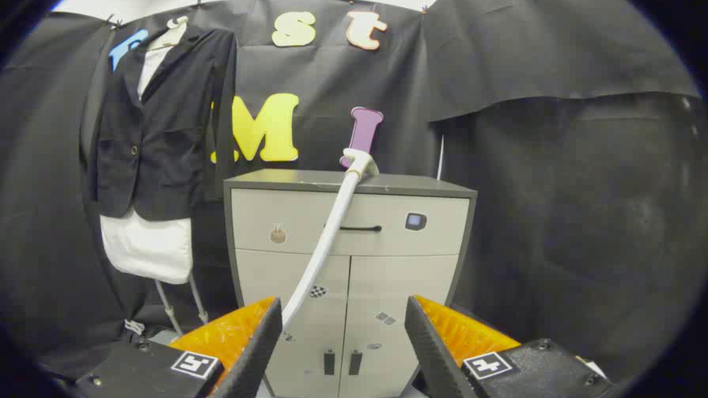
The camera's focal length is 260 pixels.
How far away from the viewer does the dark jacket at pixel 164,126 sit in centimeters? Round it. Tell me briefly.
Around 45 centimetres.
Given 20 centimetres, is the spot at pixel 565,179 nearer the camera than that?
No
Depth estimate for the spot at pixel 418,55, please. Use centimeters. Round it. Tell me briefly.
It's 95 centimetres away.
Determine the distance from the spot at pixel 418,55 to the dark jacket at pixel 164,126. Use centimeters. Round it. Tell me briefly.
About 104 centimetres apart.
